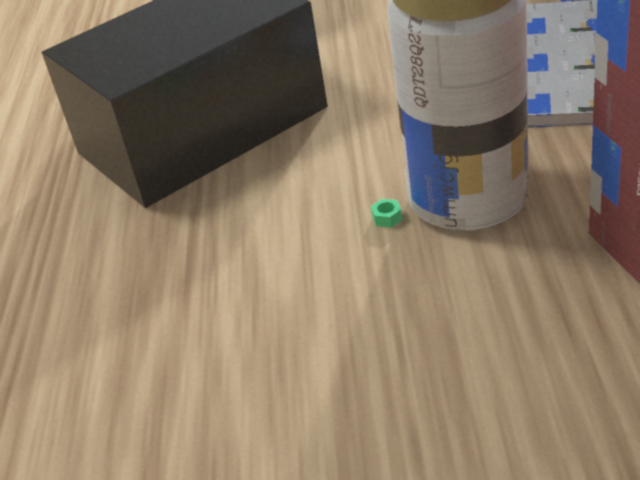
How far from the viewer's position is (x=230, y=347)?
52.6 cm

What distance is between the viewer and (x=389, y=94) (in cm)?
69.4

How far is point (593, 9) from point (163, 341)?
0.405m

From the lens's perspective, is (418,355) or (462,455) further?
(418,355)

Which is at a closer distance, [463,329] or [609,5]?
[609,5]

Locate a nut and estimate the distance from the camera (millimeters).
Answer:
(386, 213), 579 millimeters

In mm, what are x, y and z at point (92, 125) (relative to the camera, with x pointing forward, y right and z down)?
(632, -144, -72)

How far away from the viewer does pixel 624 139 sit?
0.482 meters

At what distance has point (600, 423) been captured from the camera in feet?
1.490

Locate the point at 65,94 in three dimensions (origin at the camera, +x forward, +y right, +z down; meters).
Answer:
(0.645, -0.164, -0.094)

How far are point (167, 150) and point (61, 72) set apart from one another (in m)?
0.084

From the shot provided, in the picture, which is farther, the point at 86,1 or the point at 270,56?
the point at 86,1

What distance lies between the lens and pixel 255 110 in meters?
0.652

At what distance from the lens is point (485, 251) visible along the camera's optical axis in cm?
55.5

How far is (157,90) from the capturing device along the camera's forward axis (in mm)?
597

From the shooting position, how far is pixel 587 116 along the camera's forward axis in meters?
0.629

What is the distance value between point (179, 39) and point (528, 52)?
0.792ft

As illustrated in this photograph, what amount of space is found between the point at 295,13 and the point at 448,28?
17.6 centimetres
